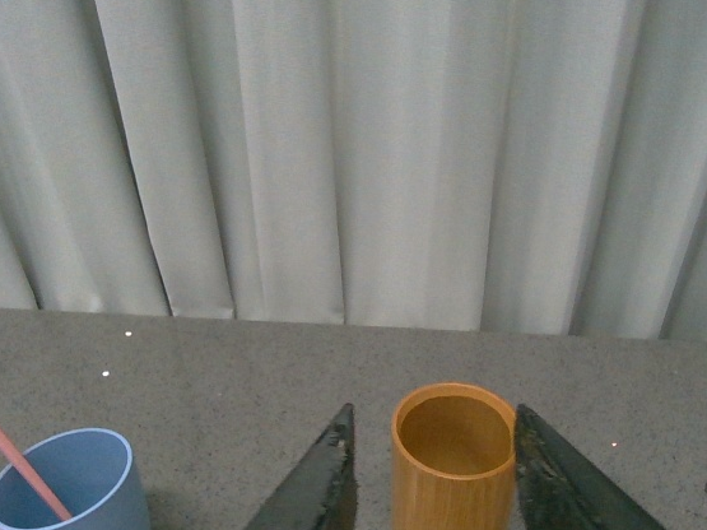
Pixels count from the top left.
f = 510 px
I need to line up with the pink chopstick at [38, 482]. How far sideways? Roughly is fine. Estimate: 21 centimetres to the left.
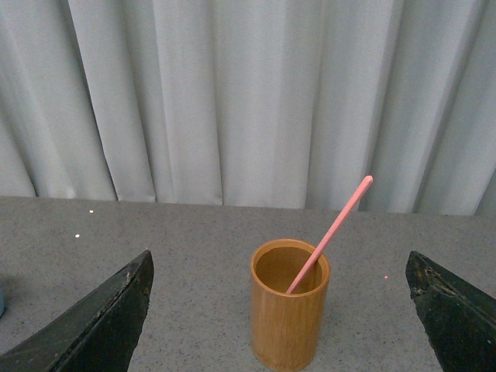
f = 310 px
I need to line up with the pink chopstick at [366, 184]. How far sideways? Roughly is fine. Estimate: 11 centimetres to the right.
